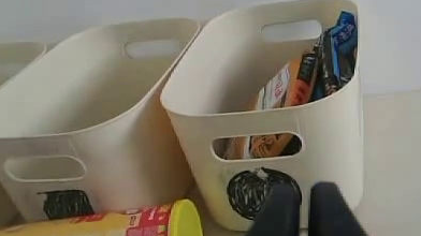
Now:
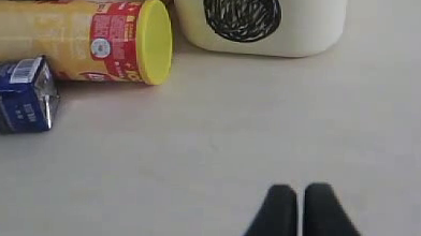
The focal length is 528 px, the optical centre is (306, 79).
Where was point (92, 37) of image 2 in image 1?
out of view
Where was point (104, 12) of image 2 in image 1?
[136, 225]
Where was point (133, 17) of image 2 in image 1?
[164, 227]
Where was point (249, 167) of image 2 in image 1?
out of view
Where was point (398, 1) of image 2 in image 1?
[411, 141]
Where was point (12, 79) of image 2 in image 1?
out of view
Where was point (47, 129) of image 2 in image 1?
out of view
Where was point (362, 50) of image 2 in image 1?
[385, 208]
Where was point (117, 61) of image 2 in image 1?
out of view
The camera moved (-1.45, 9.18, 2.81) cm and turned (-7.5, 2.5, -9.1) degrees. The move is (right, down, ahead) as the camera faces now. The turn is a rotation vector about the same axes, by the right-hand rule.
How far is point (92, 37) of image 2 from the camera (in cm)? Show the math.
Match in image 1: out of view, so can't triangulate
Depth by eye ≈ 41.6 cm
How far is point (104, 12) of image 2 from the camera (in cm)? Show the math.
Match in image 1: (136, 225)
Lens distortion: small
Corrected for the turn = (136, 225) rotated by (7.5, -2.5, 9.1) degrees = (99, 125)
Parallax in y = 125 - 12 = 113 px
Pixels from centre = 125 - 79 = 46 px
Depth = (focal length * move down - pixels from centre * move ahead) / parallax = (528 * 9.18 - 46 * 2.81) / 113 = (4847.04 - 129.26) / 113 = 4717.78 / 113 = 41.8 cm
